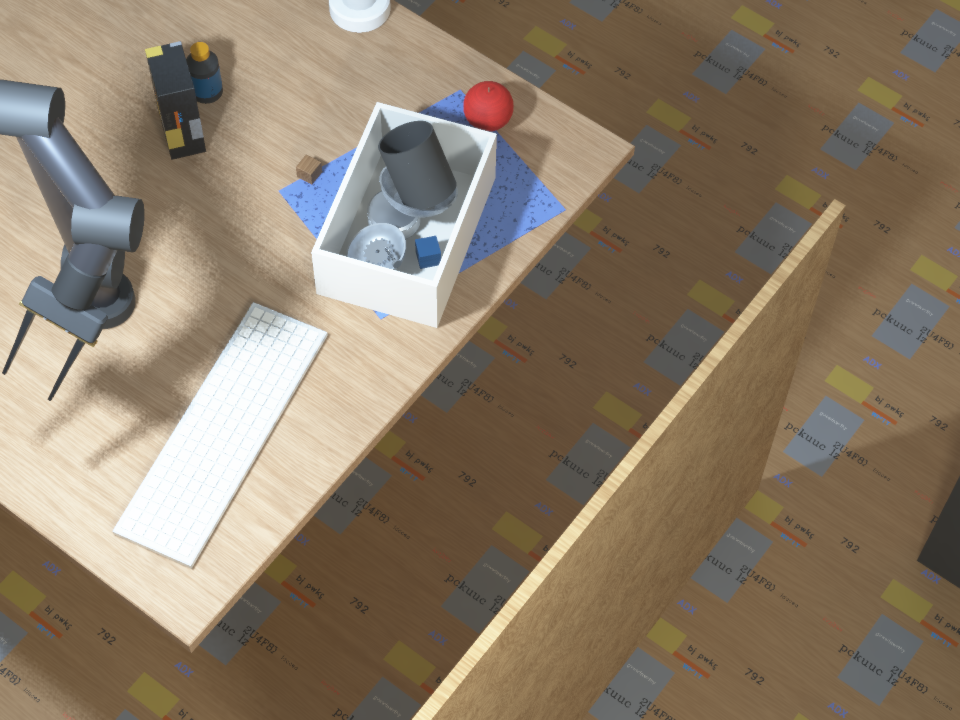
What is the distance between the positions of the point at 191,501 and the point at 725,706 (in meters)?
1.236

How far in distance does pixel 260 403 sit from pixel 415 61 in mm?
706

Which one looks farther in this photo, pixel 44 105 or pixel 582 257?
pixel 582 257

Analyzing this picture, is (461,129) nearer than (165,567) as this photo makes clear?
No

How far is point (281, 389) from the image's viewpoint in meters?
2.934

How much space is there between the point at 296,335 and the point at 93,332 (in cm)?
44.3

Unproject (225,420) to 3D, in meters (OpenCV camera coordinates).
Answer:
(-0.383, 0.091, 2.903)

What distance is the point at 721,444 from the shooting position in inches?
125.95

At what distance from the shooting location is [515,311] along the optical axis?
13.154ft

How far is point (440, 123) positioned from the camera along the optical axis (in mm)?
3053

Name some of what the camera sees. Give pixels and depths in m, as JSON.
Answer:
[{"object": "cube", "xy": [309, 169], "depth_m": 3.117}, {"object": "box", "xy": [176, 100], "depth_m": 3.036}]

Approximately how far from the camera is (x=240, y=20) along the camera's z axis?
10.856ft

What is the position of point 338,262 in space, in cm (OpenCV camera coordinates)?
(-21.5, -14.8, 293.1)

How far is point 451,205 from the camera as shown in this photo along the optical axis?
10.226ft

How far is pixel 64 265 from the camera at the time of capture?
8.445ft

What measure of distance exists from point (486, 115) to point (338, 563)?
3.356ft

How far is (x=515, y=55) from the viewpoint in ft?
14.258

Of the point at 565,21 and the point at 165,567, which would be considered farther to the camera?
the point at 565,21
